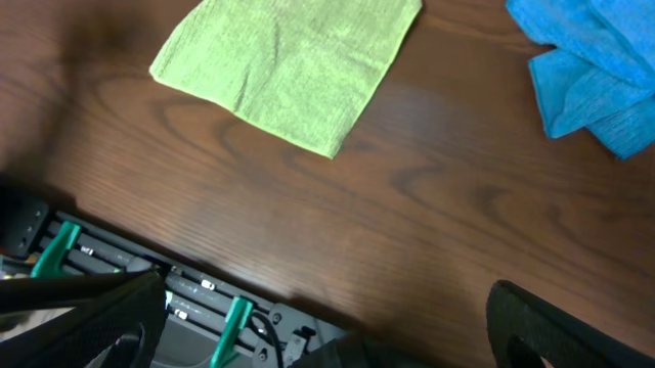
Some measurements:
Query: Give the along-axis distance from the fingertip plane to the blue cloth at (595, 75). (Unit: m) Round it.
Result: 0.32 metres
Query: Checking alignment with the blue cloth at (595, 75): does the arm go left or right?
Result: Right
